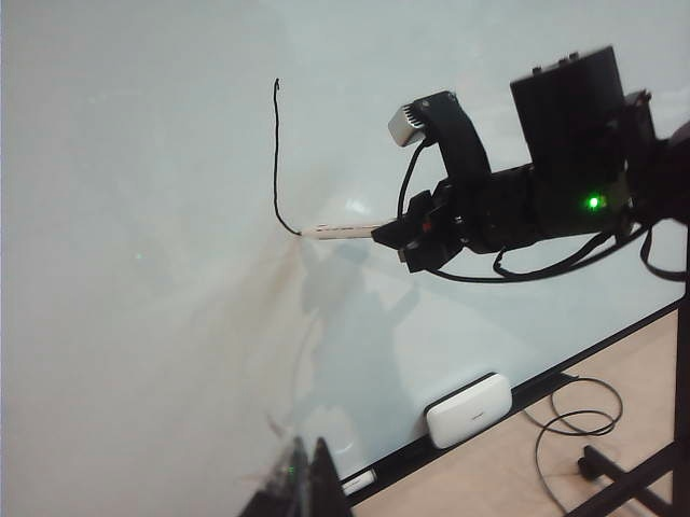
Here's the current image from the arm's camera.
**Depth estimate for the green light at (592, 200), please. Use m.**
Its depth is about 0.295m.

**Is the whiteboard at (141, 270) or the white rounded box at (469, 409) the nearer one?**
Closer: the whiteboard

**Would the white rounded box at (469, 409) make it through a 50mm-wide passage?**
No

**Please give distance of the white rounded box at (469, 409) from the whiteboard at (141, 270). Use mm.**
Best guess: 448mm.

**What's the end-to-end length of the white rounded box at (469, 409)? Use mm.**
I'd guess 133mm.

